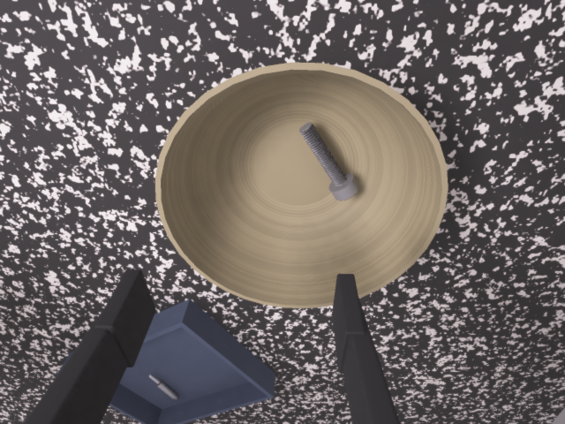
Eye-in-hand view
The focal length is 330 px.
> Camera distance of the tray seen at (190, 370)? (Unit: centimetres) Just the number.
40.3
> Can you tell me whether the bolt seen at (340, 180) or the plug seen at (165, 388) is closer to the camera?
bolt
> Camera distance of the surface at (279, 42)? (Unit: centimetres) Just the number.
20.0
> depth from camera for the surface at (389, 90)
(Unit: centimetres) Just the number.
15.2
> I need to know if the surface at (531, 222) is closer than 20 centimetres to the camera. Write 1 for yes and 0 for no.
0
